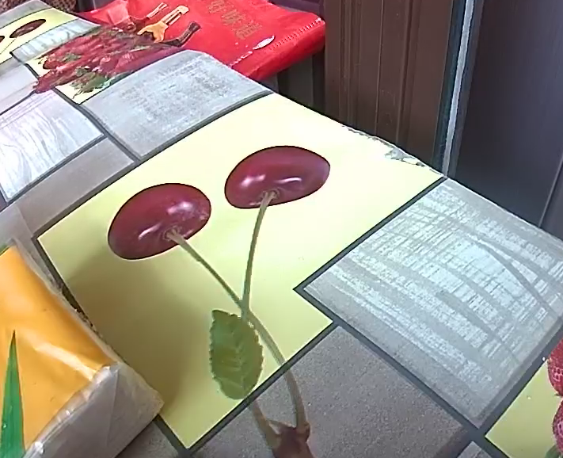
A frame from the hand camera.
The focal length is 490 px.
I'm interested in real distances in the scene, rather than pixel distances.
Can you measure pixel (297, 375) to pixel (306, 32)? around 0.494 meters
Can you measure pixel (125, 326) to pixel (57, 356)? around 0.041 meters
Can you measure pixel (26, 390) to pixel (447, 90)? around 0.291 meters
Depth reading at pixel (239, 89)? around 0.237 meters
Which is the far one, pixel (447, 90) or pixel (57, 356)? pixel (447, 90)
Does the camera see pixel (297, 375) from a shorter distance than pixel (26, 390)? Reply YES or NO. NO
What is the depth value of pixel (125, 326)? around 0.144 meters
